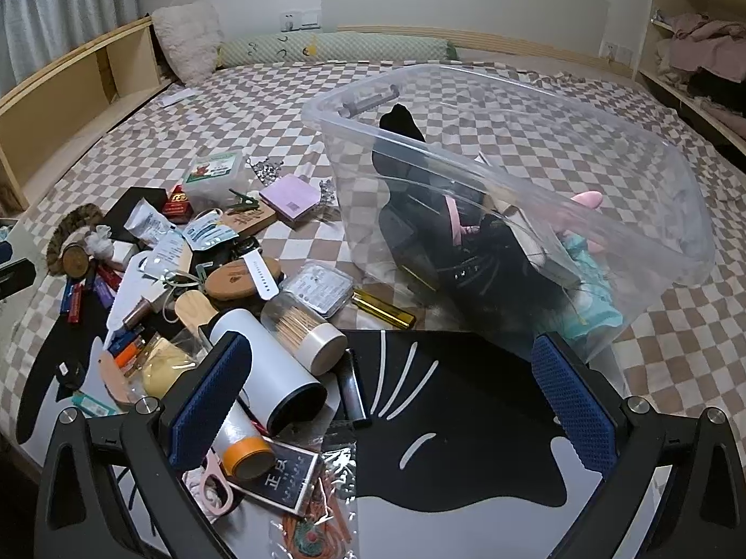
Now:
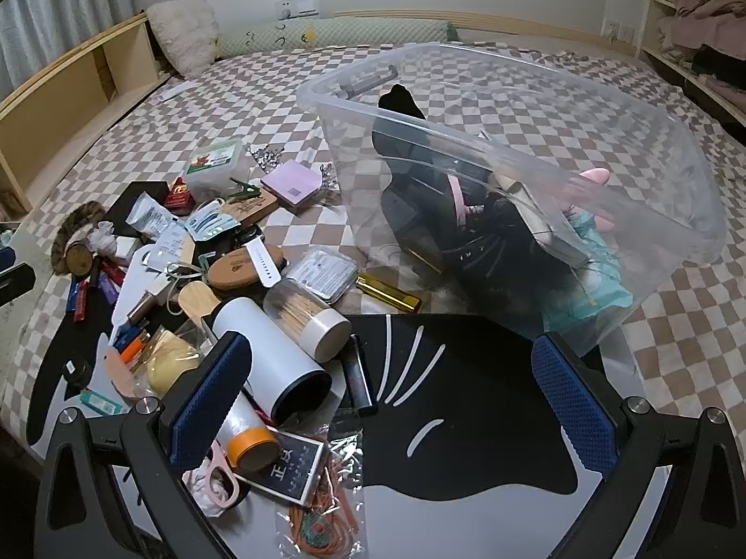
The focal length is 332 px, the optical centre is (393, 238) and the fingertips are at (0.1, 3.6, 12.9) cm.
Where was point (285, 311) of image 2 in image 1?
[281, 324]
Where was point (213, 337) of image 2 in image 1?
[209, 345]
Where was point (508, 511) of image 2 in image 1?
[499, 524]
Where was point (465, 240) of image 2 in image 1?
[460, 259]
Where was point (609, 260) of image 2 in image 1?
[600, 281]
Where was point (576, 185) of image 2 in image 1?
[569, 210]
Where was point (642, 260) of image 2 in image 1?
[633, 282]
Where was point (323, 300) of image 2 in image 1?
[319, 315]
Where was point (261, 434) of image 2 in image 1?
[256, 444]
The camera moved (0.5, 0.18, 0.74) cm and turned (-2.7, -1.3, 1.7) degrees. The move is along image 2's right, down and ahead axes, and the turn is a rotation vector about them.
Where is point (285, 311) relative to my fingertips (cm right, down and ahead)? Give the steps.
In image 1: (281, 324)
Lens distortion: small
Without the rotation = (281, 324) rotated by (2.7, 1.3, -1.7) degrees = (293, 310)
Shift in x = 293 - 285 = 8 px, too small to triangulate
Depth: about 29.9 cm
Right of the camera: about -10.3 cm
Down from the camera: about 7.0 cm
From the fingertips = (right, down, depth) - fingertips = (-10.3, 7.0, 29.9) - (0.1, 3.6, 12.9) = (-10.4, 3.4, 17.0) cm
Between the fingers? no
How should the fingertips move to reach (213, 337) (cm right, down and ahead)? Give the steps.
In image 1: (209, 345)
Lens distortion: too large to triangulate
Depth: about 27.6 cm
Right of the camera: about -17.4 cm
Down from the camera: about 9.5 cm
From the fingertips = (right, down, depth) - fingertips = (-17.4, 9.5, 27.6) - (0.1, 3.6, 12.9) = (-17.5, 5.9, 14.7) cm
Between the fingers? no
